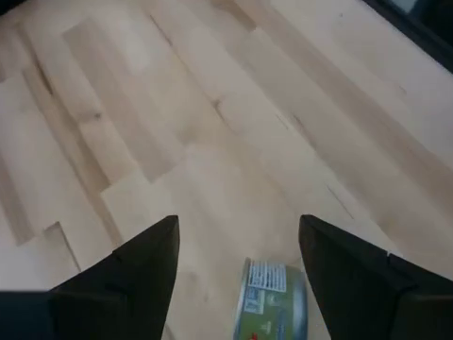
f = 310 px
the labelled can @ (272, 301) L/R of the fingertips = right
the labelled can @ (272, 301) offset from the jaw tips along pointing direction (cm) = 7
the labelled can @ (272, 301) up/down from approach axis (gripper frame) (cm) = 10 down
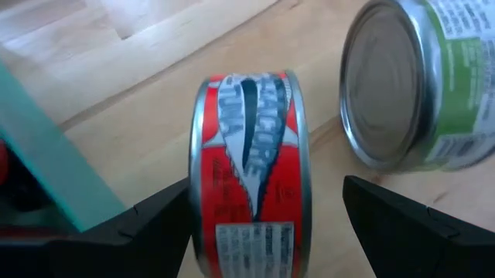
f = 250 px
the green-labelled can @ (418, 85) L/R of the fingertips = right
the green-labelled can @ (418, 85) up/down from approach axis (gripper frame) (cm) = 4 up
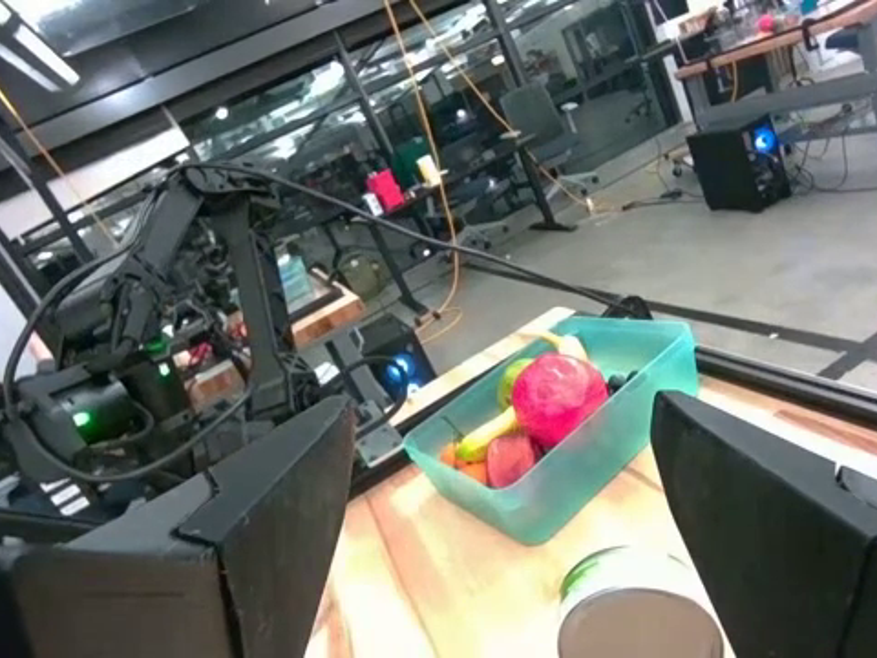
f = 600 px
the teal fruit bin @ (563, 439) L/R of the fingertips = right
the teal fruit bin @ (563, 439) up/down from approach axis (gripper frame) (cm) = 19 down
